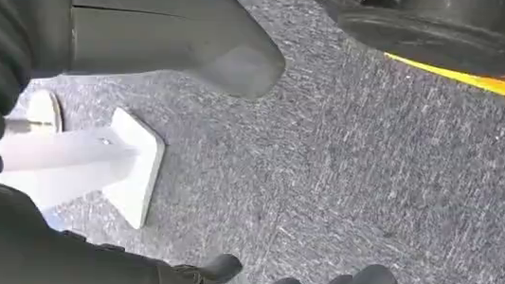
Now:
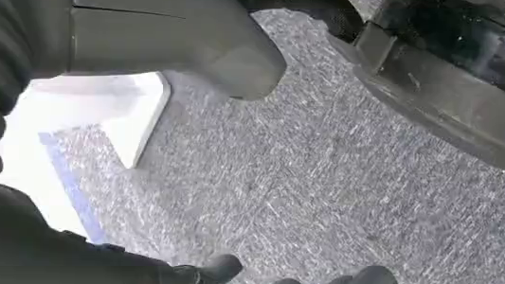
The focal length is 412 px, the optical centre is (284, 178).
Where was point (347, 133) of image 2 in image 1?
[341, 141]
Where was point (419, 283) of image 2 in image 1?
[445, 267]
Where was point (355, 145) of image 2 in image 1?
[351, 150]
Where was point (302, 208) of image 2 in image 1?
[314, 224]
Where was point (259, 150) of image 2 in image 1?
[260, 178]
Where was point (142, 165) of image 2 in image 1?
[150, 222]
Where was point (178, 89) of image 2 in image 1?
[171, 141]
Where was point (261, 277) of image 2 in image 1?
out of view
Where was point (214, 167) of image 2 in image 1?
[221, 205]
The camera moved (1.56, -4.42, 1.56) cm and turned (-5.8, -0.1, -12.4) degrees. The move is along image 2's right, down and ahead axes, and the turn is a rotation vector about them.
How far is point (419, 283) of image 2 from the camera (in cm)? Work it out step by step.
In image 1: (445, 267)
Lens distortion: small
With the camera's turn undone = (445, 267) rotated by (5.8, 0.1, 12.4) degrees = (425, 256)
Parallax in y = 256 - 283 = -27 px
Pixels from centre = 256 - 178 = 78 px
Depth = (focal length * move down - pixels from centre * move ahead) / parallax = (412 * (-4.42) - 78 * 1.56) / (-27) = (-1821.04 - 121.68) / (-27) = -1942.72 / (-27) = 72.0 cm
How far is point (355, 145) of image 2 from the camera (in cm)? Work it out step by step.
In image 1: (351, 150)
Lens distortion: small
With the camera's turn undone = (351, 150) rotated by (5.8, 0.1, 12.4) degrees = (361, 123)
Parallax in y = 123 - 145 = -22 px
Pixels from centre = 123 - 178 = -55 px
Depth = (focal length * move down - pixels from centre * move ahead) / parallax = (412 * (-4.42) - (-55) * 1.56) / (-22) = (-1821.04 - (-85.8)) / (-22) = -1735.24 / (-22) = 78.9 cm
